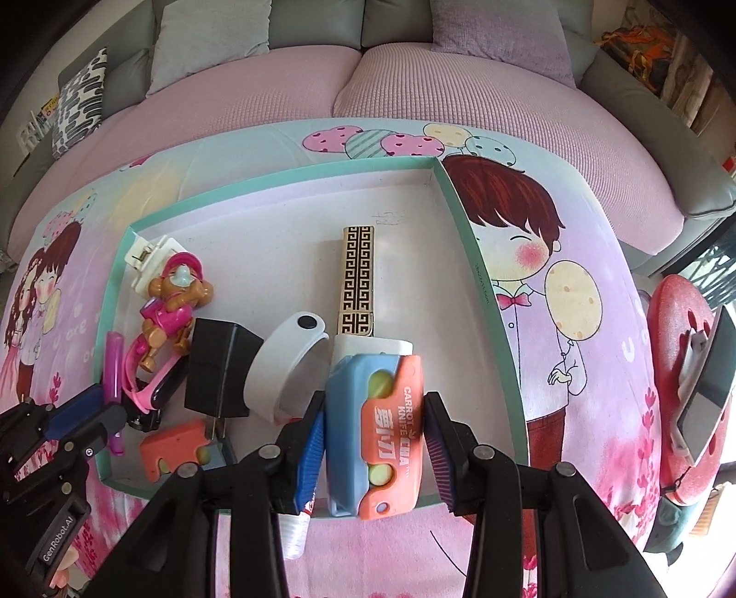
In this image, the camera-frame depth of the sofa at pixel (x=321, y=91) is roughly 35 centimetres.
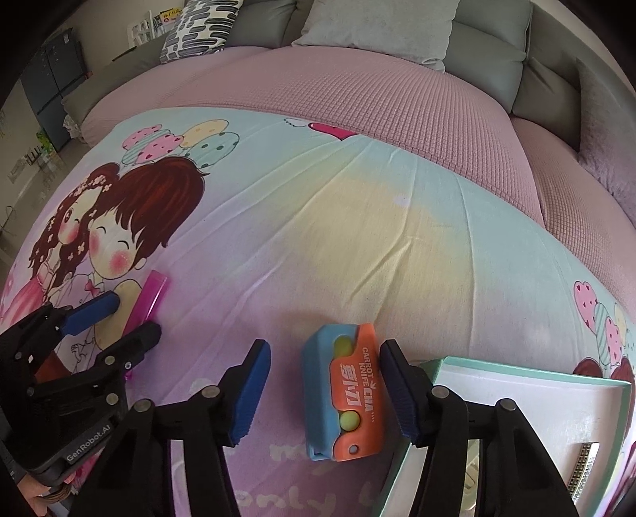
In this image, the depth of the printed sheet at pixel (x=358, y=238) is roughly 16 centimetres.
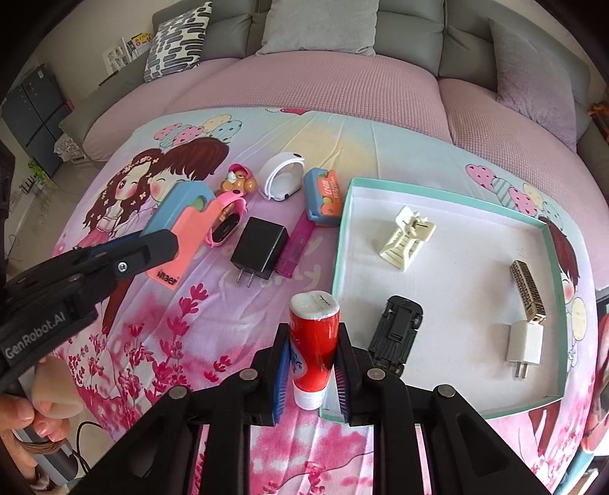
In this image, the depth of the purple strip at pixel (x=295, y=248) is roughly 24 centimetres.
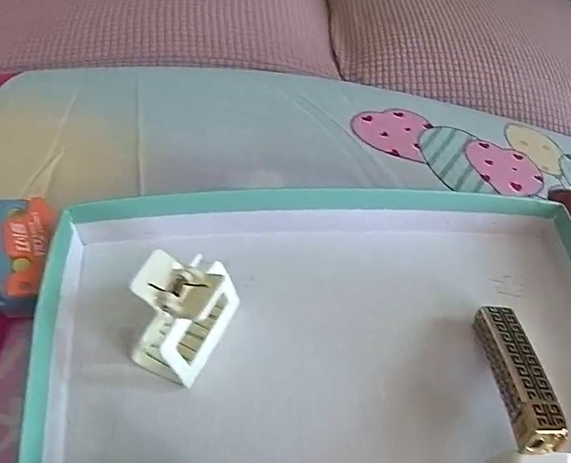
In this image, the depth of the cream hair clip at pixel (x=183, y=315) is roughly 18 centimetres.
